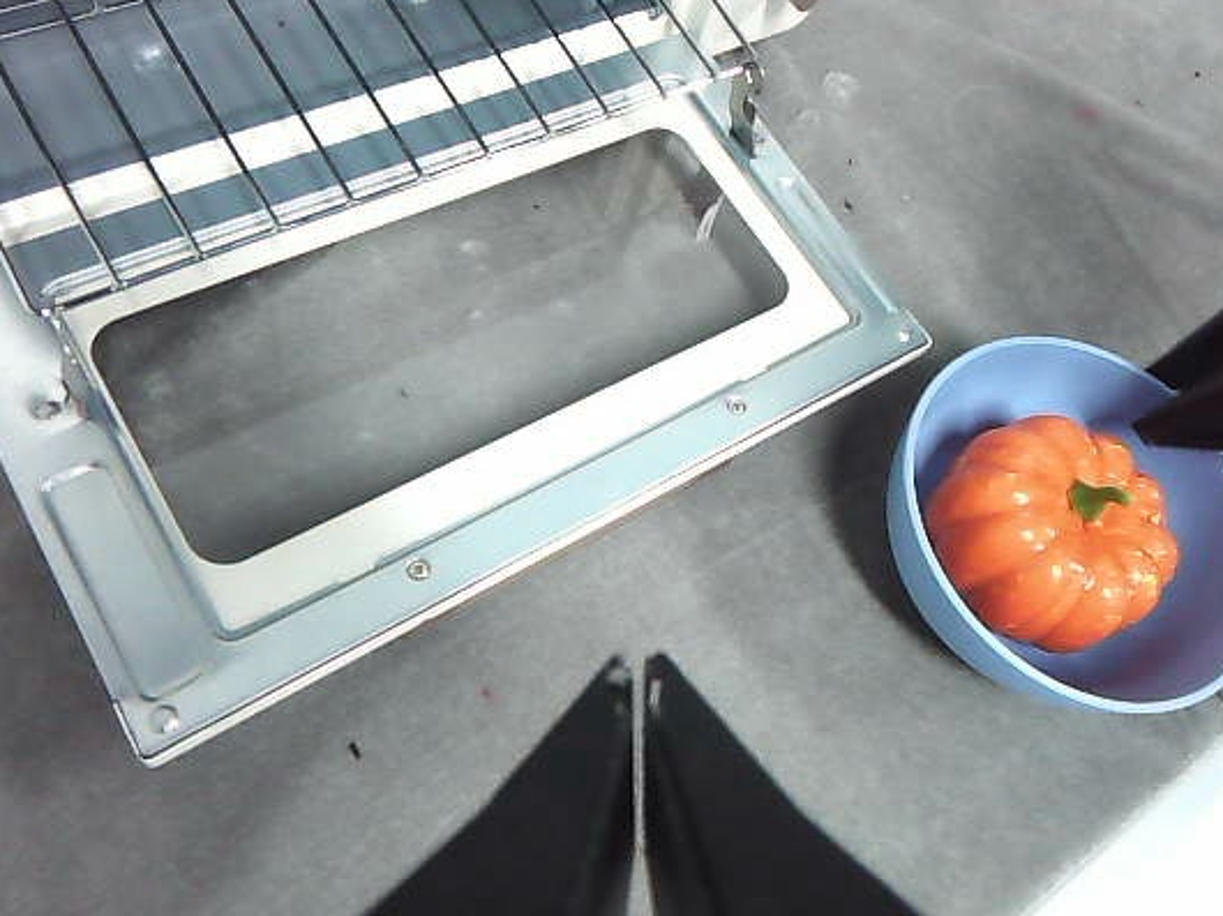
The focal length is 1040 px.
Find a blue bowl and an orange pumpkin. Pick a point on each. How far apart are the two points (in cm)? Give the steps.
Blue bowl: pixel (1180, 656), depth ≈ 36.0 cm
Orange pumpkin: pixel (1046, 522), depth ≈ 34.8 cm
Difference in the image plane ≈ 6.8 cm
Depth difference = 36.0 − 34.8 = 1.2 cm
Straight-line distance = √(difference in the image plane² + depth difference²) = √(6.8² + 1.2²) = 6.9 cm
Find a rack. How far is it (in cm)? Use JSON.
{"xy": [164, 72], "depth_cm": 37.6}
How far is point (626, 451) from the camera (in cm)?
34.1
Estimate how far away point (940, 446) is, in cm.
39.8
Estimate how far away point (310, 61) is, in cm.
39.5
